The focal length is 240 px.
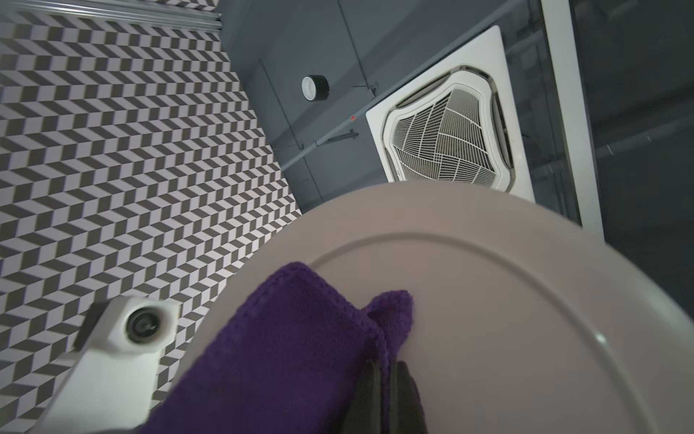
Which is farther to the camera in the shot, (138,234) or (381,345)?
(138,234)

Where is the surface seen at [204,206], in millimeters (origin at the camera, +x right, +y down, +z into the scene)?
(-386, -44, 603)

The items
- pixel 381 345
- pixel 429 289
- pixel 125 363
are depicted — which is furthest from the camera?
pixel 125 363

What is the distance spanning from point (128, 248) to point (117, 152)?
0.627 feet

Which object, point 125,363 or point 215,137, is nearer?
point 125,363

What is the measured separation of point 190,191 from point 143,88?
230 mm

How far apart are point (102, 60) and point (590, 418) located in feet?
2.769

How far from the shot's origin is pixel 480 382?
0.315ft

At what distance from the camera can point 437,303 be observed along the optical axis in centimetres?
11.2

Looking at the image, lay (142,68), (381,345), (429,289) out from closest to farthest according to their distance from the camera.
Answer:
(381,345), (429,289), (142,68)

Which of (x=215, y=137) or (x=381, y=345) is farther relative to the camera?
(x=215, y=137)

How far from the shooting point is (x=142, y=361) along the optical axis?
0.162 metres

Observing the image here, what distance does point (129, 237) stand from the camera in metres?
0.509

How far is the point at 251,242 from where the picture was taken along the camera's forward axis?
2.194 feet

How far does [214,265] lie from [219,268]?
14 mm

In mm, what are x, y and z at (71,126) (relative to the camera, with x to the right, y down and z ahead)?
(-560, -181, 471)

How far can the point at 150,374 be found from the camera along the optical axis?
0.164 m

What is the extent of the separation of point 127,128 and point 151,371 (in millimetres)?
586

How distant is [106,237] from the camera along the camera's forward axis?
0.487m

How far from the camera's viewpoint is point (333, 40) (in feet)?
5.570

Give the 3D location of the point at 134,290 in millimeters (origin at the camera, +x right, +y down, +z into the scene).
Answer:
(-470, 125, 503)

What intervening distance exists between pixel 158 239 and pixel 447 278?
648 millimetres

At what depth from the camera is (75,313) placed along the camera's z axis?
0.449m
